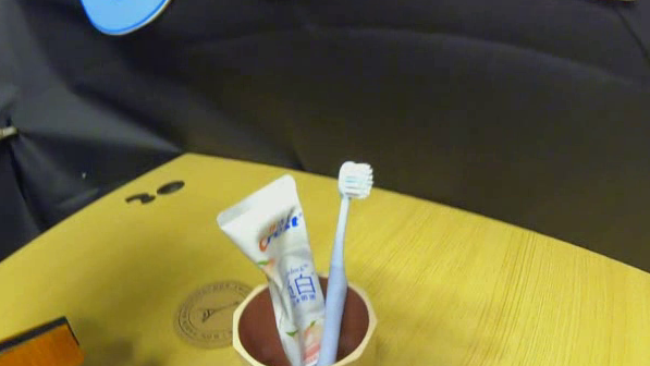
1. Determine the distance from pixel (567, 101) to pixel (345, 11). Measure in meters.
0.214 metres
2. hey which is further back, pixel (567, 101) or pixel (108, 155)
Pixel (108, 155)
3. Give the depth of pixel (345, 11) relative to the camera. Measure in meters.
0.302 metres
4. Between pixel (488, 132) and pixel (553, 265), what's the distance (meters)?
0.169 metres
5. Distance of pixel (488, 132) from the lens (meters)?
0.311 metres
